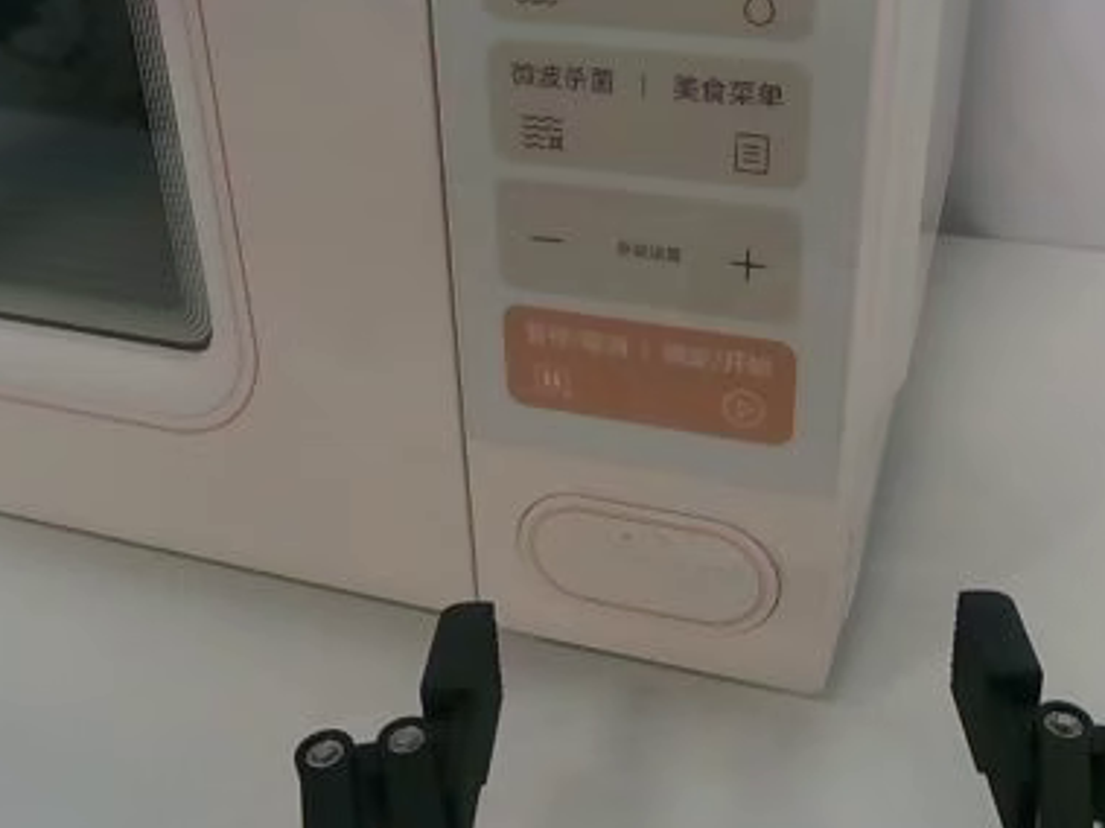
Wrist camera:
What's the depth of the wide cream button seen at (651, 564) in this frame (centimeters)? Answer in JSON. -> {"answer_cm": 24.7}
